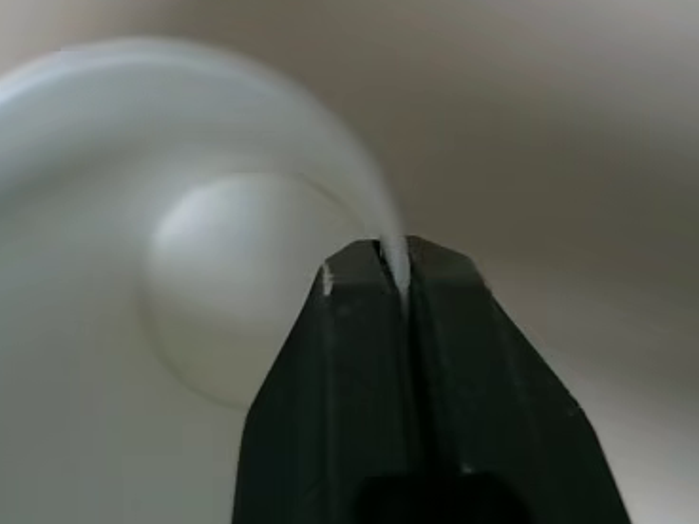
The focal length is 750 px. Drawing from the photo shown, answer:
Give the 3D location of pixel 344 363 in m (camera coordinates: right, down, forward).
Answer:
(-0.001, 0.009, 0.067)

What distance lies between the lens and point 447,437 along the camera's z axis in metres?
0.064

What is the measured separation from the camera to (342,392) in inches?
2.56

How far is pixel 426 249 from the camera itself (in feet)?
0.283

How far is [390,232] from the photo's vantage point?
9.0 centimetres

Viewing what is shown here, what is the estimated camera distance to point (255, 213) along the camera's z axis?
0.150 m

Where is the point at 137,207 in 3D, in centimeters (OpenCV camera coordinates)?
(-4.1, -1.0, 14.1)

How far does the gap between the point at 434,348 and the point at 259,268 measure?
8.4 cm

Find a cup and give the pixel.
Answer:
(78, 338)

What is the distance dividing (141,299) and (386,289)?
0.286ft

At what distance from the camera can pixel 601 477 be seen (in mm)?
64

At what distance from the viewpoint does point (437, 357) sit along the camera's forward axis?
6.9 centimetres

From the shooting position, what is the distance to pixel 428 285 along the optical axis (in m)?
0.077
